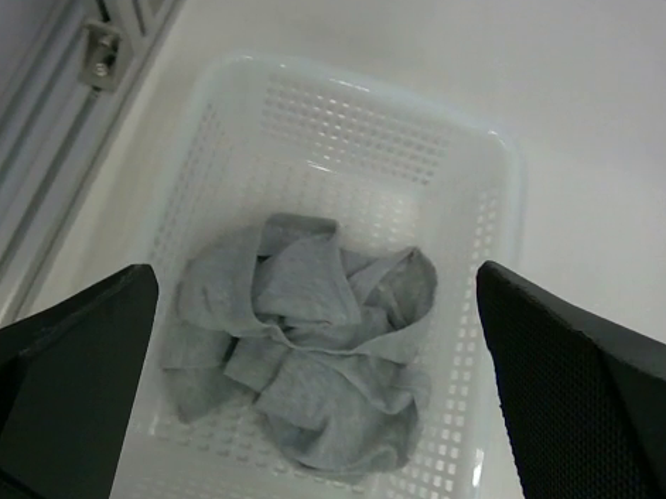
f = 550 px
**how much left or right till im lined up with the holey white plastic basket at (344,113)
A: right 2.6 cm B: left 2.6 cm**
A: right 2.6 cm

**What's the along-axis gap between the gripper tips and the holey white plastic basket at (344,113)?
A: 13.8 cm B: 27.5 cm C: 109.3 cm D: 54.8 cm**
B: 27.5 cm

